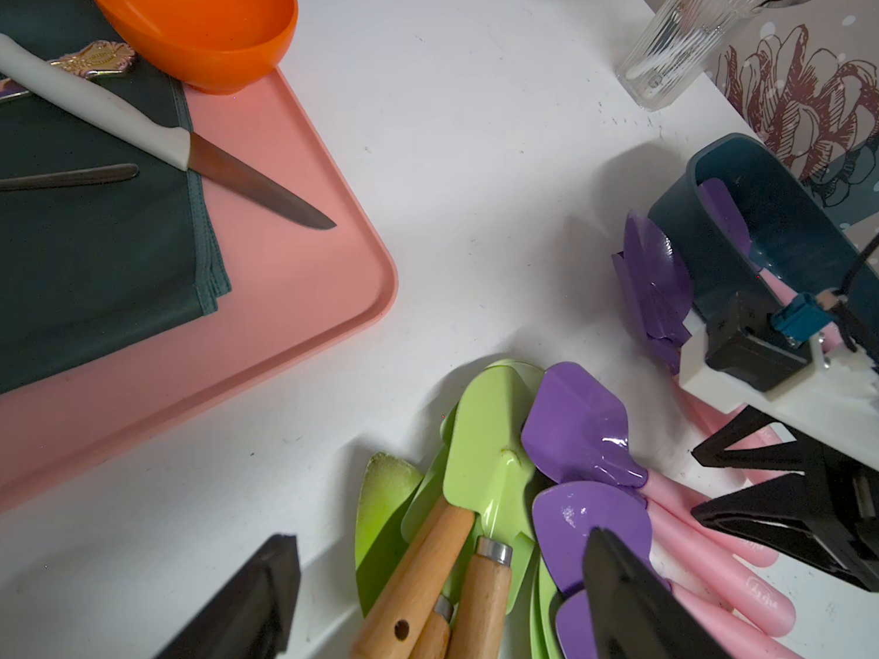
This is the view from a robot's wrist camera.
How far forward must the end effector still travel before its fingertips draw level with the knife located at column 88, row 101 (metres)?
I'd say 0.194 metres.
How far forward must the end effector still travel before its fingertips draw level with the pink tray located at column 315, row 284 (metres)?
I'd say 0.173 metres.
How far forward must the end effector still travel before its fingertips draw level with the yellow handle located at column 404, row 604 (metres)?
I'd say 0.038 metres.
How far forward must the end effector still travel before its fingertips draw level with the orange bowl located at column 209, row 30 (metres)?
I'd say 0.268 metres.
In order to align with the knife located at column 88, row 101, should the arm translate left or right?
Should be left.
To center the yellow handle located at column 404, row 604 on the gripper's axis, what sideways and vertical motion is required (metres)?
It's 0.016 metres left and 0.089 metres down in the gripper's frame.
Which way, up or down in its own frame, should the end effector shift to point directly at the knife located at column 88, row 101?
In the gripper's frame, pointing straight at the knife located at column 88, row 101 requires the gripper to move up.
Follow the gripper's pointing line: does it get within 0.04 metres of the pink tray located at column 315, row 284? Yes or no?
no
